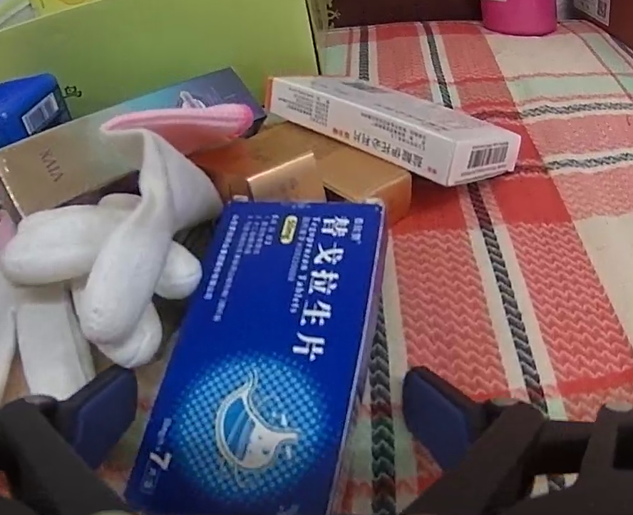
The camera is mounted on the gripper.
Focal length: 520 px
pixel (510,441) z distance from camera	7.9cm.
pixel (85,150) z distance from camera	22.5cm.
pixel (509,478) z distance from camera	7.2cm.
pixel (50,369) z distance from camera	15.6cm.
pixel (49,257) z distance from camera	15.4cm.
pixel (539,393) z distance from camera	15.8cm.
